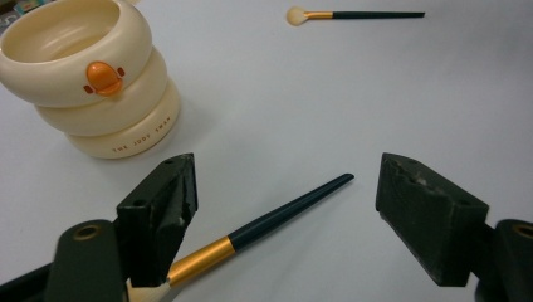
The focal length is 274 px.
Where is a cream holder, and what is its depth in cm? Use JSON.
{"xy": [88, 76], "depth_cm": 16.7}
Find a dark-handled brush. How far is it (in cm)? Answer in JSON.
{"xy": [270, 217], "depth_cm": 19.3}
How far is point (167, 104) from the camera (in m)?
0.24
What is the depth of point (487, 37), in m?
0.30
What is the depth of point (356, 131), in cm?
24.1
